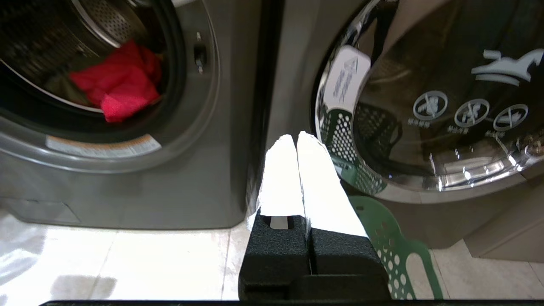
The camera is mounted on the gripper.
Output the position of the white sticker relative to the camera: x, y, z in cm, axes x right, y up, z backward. 11.2, 12.3, -40.4
